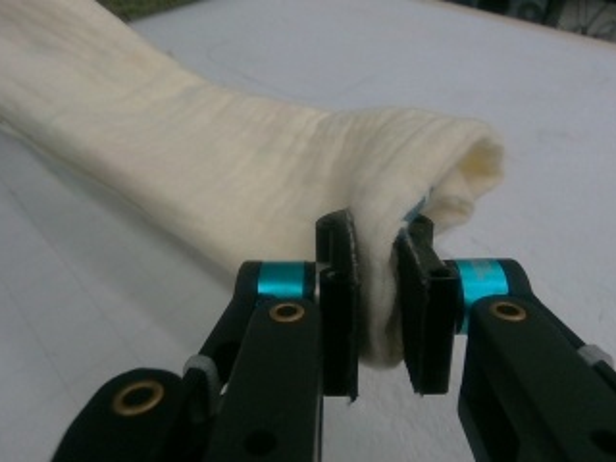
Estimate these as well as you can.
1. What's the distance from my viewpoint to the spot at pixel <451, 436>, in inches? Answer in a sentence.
Measured from the camera, the spot at pixel <451, 436> is 5.3 inches away.
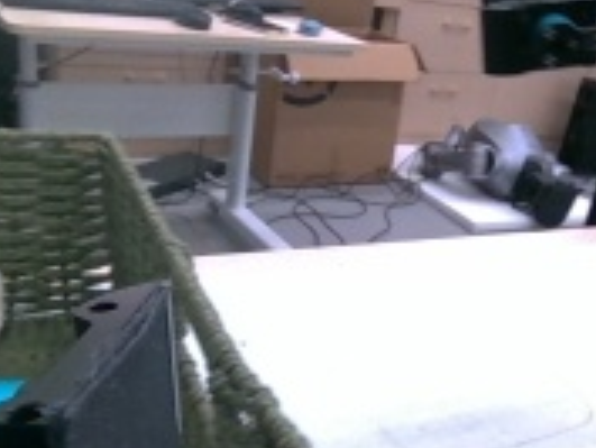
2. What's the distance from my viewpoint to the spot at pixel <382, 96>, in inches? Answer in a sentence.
Measured from the camera, the spot at pixel <382, 96> is 104.1 inches away.
